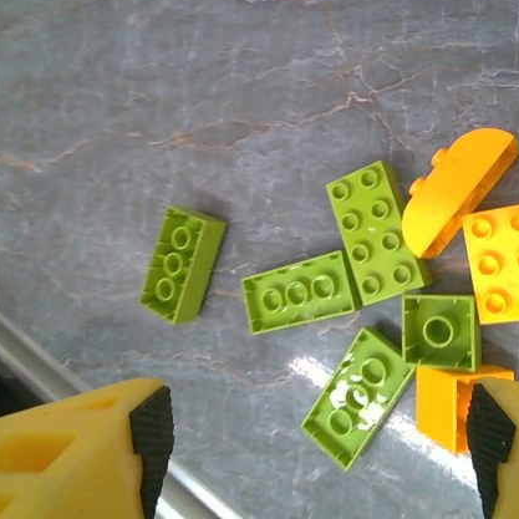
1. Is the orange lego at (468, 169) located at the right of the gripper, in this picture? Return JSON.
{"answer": true}
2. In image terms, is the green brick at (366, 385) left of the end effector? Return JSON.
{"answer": false}
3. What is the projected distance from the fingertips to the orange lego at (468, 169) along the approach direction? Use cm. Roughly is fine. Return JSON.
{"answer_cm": 12}
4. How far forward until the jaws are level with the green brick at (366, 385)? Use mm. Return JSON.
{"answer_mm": 110}
